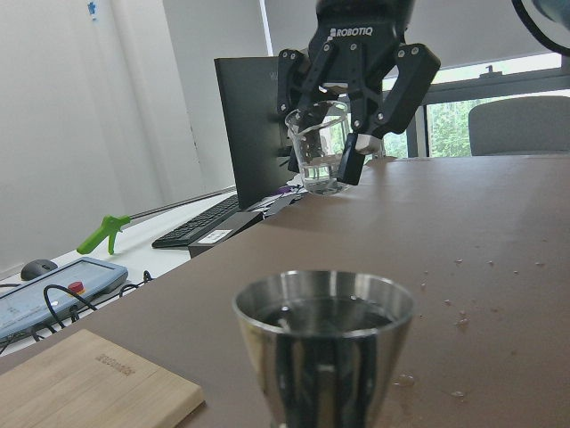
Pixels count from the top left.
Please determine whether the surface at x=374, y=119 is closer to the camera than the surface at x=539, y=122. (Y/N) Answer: Y
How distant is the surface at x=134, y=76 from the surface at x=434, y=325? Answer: Around 2.36 m.
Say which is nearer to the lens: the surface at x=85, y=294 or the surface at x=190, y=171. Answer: Looks like the surface at x=85, y=294.
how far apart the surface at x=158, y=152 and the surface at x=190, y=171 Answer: Approximately 0.25 m.
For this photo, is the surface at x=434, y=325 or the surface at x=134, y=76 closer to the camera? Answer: Looks like the surface at x=434, y=325.
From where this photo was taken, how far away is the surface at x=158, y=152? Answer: Around 2.48 m.
